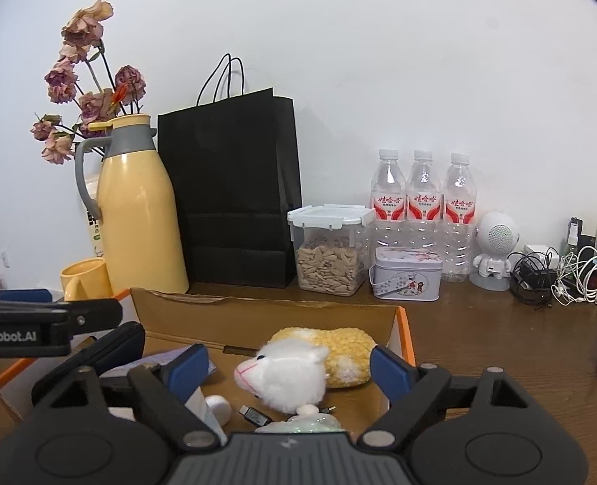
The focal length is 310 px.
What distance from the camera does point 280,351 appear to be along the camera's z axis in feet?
0.648

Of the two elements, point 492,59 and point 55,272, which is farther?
point 55,272

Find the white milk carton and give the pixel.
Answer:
(95, 232)

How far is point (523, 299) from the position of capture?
40.4cm

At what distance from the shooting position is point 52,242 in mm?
851

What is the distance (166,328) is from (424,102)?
54.6 centimetres

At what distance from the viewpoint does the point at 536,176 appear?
0.440 metres

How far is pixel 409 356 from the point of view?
0.621 feet

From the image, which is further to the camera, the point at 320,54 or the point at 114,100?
the point at 320,54

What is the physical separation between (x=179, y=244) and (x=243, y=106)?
25.1cm

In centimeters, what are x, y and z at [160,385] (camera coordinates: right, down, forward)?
(-3.9, 3.9, 7.3)

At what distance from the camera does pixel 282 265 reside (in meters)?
0.498

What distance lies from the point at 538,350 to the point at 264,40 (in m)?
0.686

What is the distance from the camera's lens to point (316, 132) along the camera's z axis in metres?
0.543

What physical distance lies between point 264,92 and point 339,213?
222 mm

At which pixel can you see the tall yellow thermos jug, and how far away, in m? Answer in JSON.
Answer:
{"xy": [136, 211], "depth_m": 0.408}

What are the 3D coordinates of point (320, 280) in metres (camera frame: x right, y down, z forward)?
(0.034, 0.059, 0.470)

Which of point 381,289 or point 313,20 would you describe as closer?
point 381,289

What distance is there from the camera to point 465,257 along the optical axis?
0.477m
